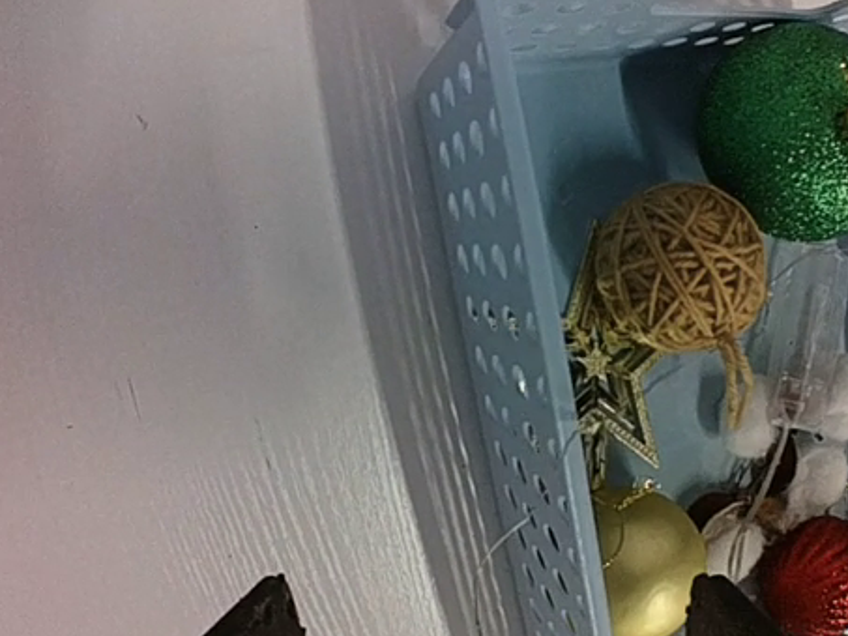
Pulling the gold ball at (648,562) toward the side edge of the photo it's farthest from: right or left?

left

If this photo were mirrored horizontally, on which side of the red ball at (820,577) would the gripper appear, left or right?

right

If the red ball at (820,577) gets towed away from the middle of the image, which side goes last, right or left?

left

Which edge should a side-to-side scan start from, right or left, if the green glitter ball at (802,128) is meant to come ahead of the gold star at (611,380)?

right

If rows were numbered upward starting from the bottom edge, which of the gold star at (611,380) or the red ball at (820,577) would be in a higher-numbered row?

the gold star

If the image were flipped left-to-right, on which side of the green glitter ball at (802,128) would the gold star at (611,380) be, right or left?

right

